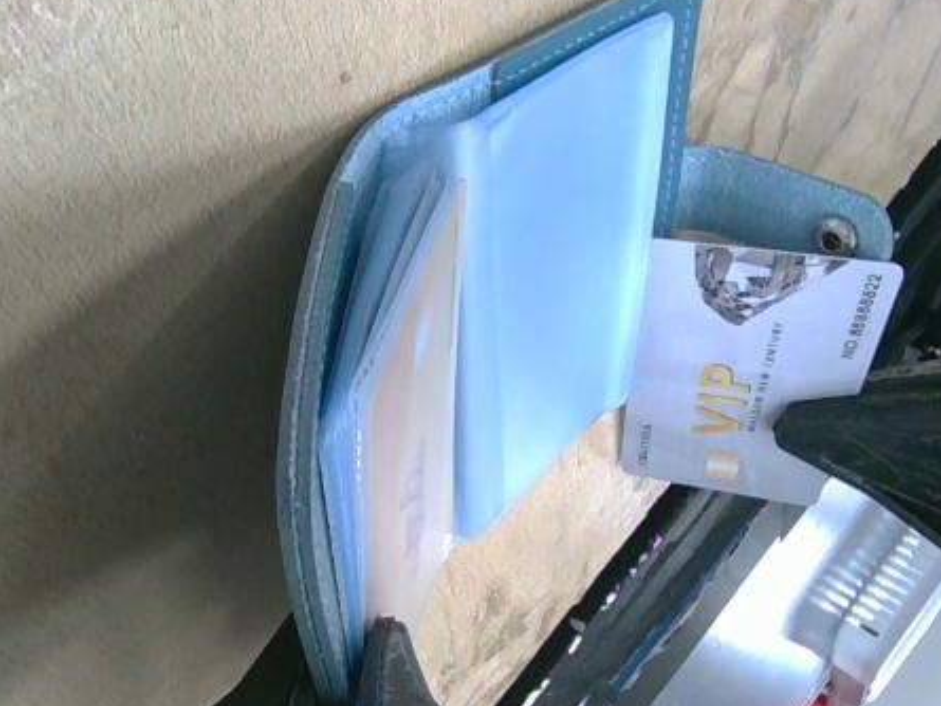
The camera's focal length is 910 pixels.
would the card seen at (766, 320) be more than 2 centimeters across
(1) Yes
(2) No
1
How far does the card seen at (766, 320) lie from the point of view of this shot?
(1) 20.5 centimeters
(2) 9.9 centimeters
1
